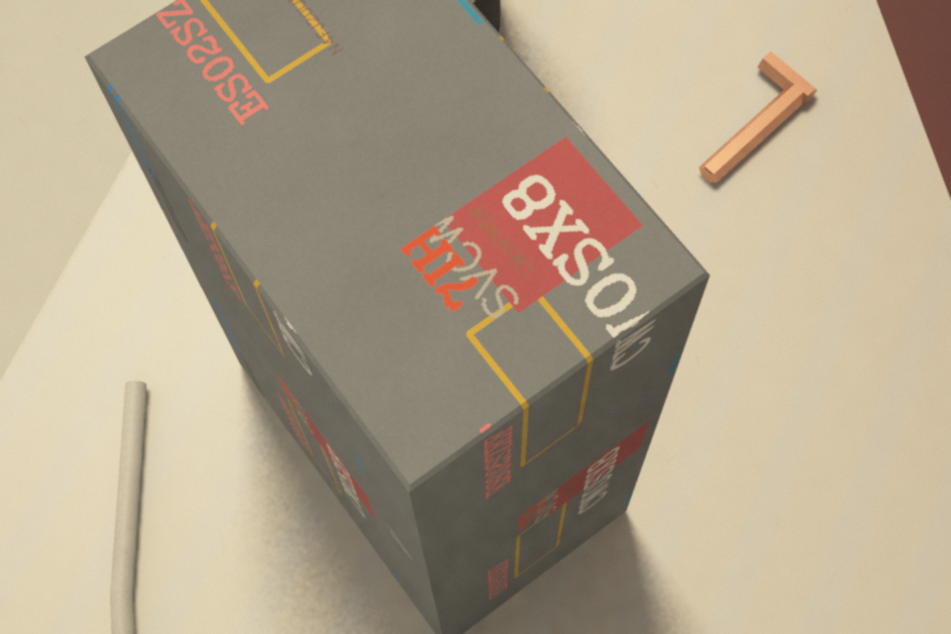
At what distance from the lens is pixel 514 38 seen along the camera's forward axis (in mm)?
464

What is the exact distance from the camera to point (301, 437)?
0.383 m

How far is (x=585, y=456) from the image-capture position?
1.002ft

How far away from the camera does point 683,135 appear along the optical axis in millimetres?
451

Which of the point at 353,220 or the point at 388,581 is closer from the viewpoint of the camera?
the point at 353,220

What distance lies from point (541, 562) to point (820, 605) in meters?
0.080

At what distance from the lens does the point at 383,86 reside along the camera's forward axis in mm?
260

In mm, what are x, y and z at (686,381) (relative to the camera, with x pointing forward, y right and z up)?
(422, 62, -19)

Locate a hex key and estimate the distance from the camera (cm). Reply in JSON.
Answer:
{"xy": [763, 120], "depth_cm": 44.5}

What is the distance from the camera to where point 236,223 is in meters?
0.251

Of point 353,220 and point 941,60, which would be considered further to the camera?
point 941,60

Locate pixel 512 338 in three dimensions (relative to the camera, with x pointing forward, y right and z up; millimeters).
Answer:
(243, 6, -4)

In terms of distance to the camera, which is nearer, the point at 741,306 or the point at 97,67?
the point at 97,67

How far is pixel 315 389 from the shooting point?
26.7 cm

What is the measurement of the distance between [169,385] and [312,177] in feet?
0.608

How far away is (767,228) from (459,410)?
0.736 ft

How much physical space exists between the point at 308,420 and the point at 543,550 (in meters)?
0.078

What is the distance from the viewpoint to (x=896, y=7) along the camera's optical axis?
1.484 feet
